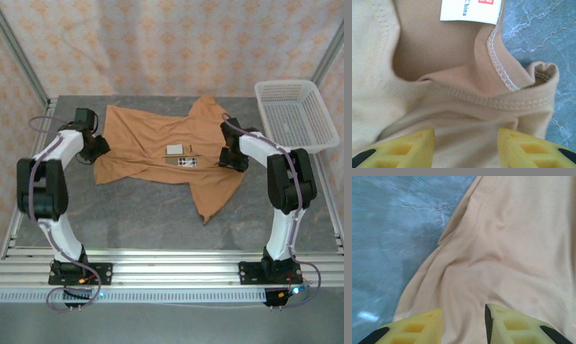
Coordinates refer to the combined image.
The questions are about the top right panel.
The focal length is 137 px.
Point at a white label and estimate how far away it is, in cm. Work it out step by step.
Position in the image: (469, 10)
Edge pixels: (440, 12), (499, 12)
Size in pixels = 499 - 440 = 59 px
True size ≈ 3.6 cm
Depth = focal length * true size / size in pixels = 137 * 3.6 / 59 = 8.4 cm
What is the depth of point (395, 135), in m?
0.11
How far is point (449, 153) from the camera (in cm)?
11.0
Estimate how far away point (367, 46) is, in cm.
8.9
